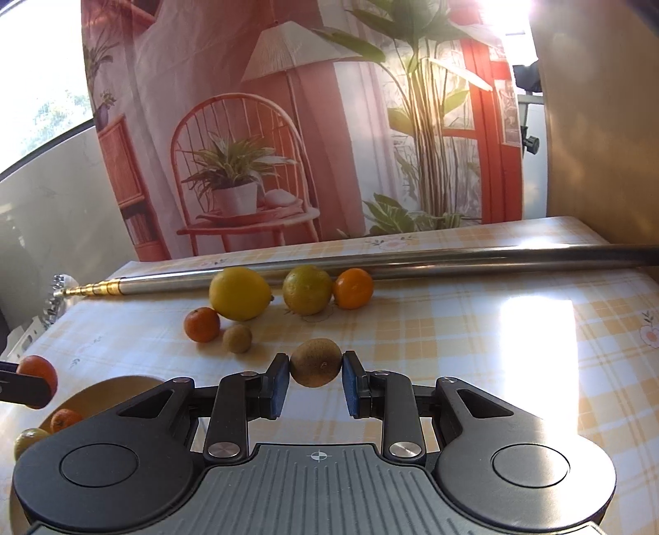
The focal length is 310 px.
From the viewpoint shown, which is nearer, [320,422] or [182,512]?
[182,512]

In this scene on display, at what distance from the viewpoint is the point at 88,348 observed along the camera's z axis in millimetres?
326

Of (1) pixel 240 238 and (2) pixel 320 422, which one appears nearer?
(2) pixel 320 422

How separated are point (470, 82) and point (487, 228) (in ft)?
1.176

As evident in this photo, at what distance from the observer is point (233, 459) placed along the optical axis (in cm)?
5.4

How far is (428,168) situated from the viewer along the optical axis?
0.619 m

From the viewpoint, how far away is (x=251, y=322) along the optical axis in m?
0.311

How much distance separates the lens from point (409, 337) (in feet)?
0.795

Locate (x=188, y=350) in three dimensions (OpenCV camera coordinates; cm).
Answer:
(-12.8, 6.1, 28.8)

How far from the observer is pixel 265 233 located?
2.745ft

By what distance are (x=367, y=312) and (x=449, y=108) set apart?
20.78 inches

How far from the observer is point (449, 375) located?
0.197m

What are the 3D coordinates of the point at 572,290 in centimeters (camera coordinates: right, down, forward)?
(25.4, 0.2, 23.0)

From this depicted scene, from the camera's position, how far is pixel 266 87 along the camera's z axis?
0.612m

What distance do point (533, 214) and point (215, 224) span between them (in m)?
0.871

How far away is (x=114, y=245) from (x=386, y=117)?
1.256m

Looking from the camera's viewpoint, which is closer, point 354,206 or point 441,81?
point 441,81
